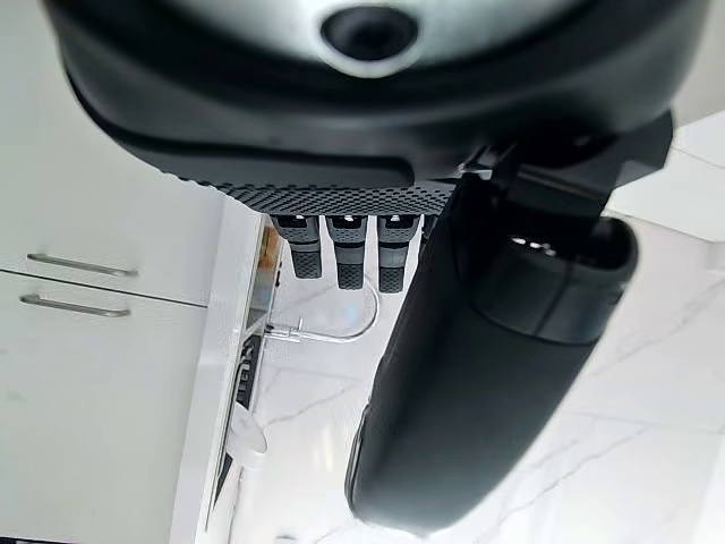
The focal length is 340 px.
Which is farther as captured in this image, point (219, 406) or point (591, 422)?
point (591, 422)

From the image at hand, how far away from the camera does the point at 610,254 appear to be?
0.167 feet

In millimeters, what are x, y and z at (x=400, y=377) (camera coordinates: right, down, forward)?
(4, 17, 64)

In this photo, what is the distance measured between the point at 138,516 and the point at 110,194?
1.467 ft

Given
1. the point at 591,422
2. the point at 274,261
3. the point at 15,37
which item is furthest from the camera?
the point at 591,422

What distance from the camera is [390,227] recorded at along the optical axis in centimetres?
14.2

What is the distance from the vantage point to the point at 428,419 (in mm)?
64

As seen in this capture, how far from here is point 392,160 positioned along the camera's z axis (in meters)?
0.059

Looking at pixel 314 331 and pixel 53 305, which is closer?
pixel 53 305

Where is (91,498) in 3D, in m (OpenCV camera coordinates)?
(-0.395, 0.293, 0.476)

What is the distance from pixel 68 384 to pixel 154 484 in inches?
7.08

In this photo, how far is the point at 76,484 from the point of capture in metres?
0.471

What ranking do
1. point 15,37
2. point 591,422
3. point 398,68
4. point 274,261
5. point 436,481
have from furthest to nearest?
point 591,422 → point 274,261 → point 15,37 → point 436,481 → point 398,68

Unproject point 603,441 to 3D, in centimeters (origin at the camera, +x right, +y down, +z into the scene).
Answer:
(75.0, 51.5, 114.6)

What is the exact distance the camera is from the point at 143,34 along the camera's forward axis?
0.043 meters

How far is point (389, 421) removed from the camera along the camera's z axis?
69 millimetres

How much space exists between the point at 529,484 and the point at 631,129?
1.315m

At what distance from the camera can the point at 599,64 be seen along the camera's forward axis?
4.3 cm

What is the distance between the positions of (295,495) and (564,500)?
0.867 metres

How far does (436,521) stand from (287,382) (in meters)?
0.995

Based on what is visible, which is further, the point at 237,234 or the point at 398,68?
the point at 237,234

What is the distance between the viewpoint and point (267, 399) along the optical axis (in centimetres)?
100.0

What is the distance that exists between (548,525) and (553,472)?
0.590 feet
